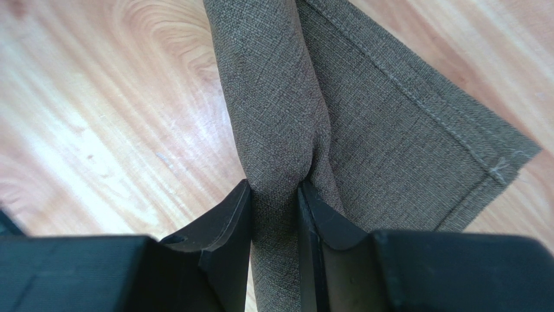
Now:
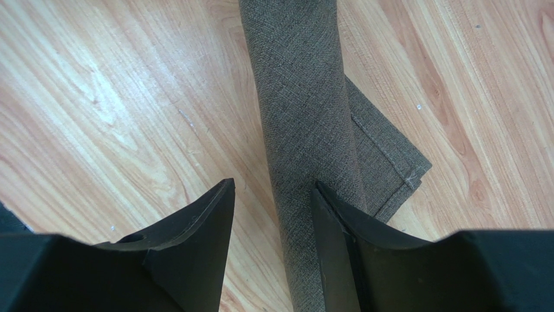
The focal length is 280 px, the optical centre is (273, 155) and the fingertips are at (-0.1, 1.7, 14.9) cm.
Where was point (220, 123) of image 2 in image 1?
[197, 161]
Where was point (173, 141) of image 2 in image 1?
[157, 185]
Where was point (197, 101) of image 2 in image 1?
[171, 142]
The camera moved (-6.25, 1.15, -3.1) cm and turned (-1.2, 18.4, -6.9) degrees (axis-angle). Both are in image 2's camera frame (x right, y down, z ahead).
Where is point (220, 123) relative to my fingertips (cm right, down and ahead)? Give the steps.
Same point in image 1: (197, 161)
Lens distortion: small
Corrected for the turn = (197, 161) rotated by (1.2, -18.4, 6.9) degrees = (87, 139)
Shift in x = 87 − 220 = -133 px
Pixels from centre = 87 − 273 = -186 px
Depth = (focal length × move right − pixels from centre × move ahead) ÷ shift = (280 × (-6.25) − (-186) × (-3.1)) ÷ (-133) = (-1750 − 576.6) ÷ (-133) = -2326.6 ÷ (-133) = 17.5 cm
Right of the camera = (x − centre x) × depth ÷ focal length = (220 − 273) × 17.5 ÷ 280 = -3.3 cm
Down from the camera = (y − centre y) × depth ÷ focal length = (123 − 155) × 17.5 ÷ 280 = -2.0 cm
Offset = (right, down, depth) − fingertips = (-3.3, -2.0, 17.5) − (-0.1, 1.7, 14.9) = (-3.2, -3.7, 2.6) cm
Between the fingers? no
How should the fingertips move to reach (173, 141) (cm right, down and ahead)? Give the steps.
Same point in image 1: (157, 185)
Lens distortion: small
Corrected for the turn = (157, 185) rotated by (1.2, -18.4, 6.9) degrees = (28, 162)
Shift in x = 28 − 173 = -145 px
Pixels from centre = 28 − 273 = -245 px
Depth = (focal length × move right − pixels from centre × move ahead) ÷ shift = (280 × (-6.25) − (-245) × (-3.1)) ÷ (-145) = (-1750 − 759.5) ÷ (-145) = -2509.5 ÷ (-145) = 17.3 cm
Right of the camera = (x − centre x) × depth ÷ focal length = (173 − 273) × 17.3 ÷ 280 = -6.2 cm
Down from the camera = (y − centre y) × depth ÷ focal length = (141 − 155) × 17.3 ÷ 280 = -0.9 cm
Offset = (right, down, depth) − fingertips = (-6.2, -0.9, 17.3) − (-0.1, 1.7, 14.9) = (-6.1, -2.6, 2.4) cm
Between the fingers? no
